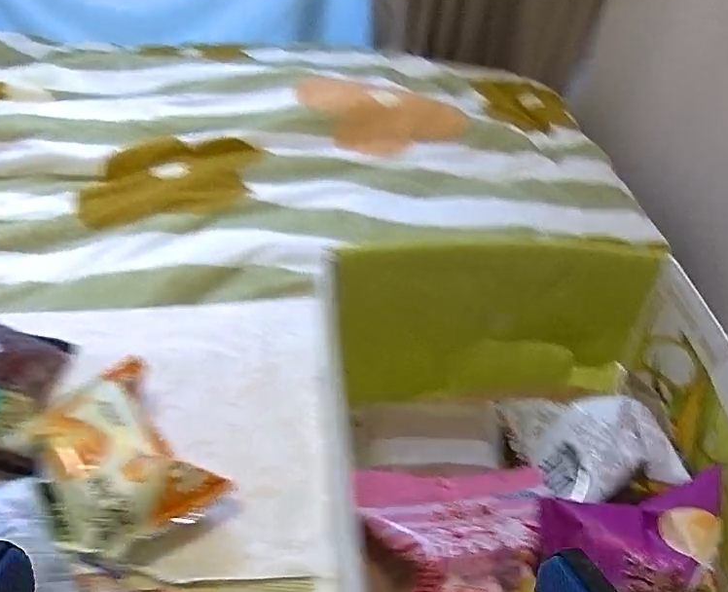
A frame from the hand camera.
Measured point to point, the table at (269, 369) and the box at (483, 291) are 161 millimetres apart.
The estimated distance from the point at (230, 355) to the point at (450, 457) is 179 millimetres.
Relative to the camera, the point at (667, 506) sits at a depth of 287 millimetres.
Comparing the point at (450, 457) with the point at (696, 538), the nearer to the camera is the point at (696, 538).
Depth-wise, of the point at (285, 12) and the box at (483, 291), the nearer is the box at (483, 291).
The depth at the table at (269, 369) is 425 millimetres.
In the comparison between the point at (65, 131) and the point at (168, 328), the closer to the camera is the point at (168, 328).
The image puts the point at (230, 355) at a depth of 428 millimetres.
